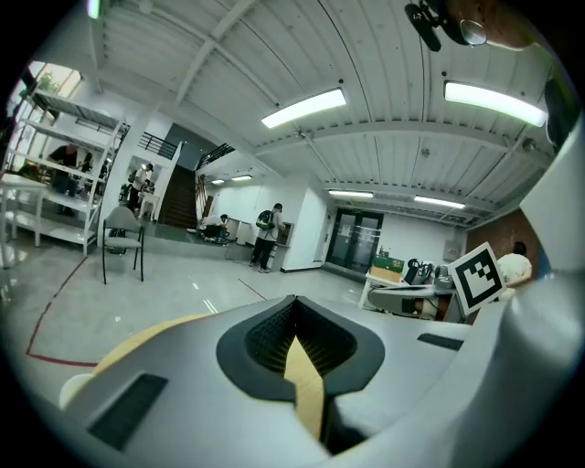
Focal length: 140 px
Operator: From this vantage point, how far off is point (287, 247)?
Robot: Roughly 3647mm.
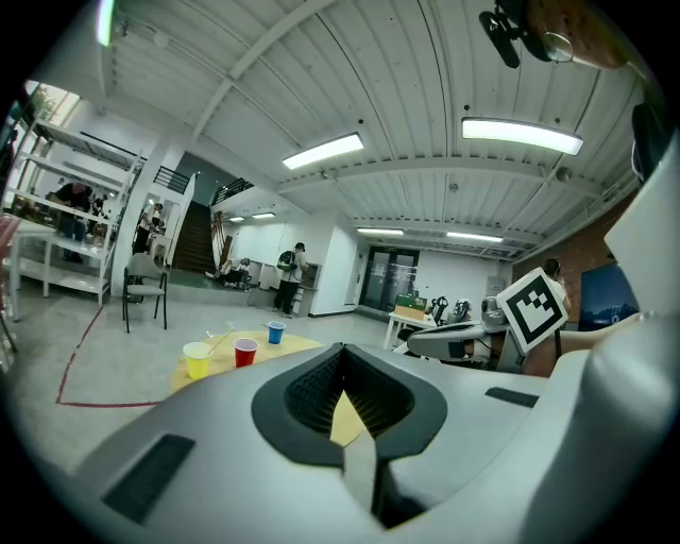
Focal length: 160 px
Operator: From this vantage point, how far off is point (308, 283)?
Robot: Roughly 4109mm.
